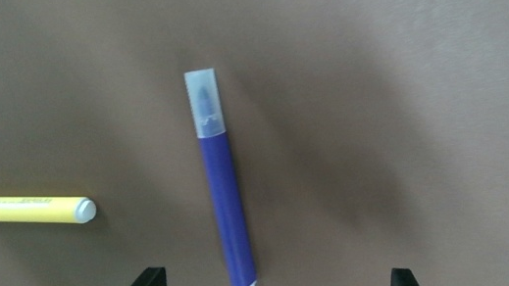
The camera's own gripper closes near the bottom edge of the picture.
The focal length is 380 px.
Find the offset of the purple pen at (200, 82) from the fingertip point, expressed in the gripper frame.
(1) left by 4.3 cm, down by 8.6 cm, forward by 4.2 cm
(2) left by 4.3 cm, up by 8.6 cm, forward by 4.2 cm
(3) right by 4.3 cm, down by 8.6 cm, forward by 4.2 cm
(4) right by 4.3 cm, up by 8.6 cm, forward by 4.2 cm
2
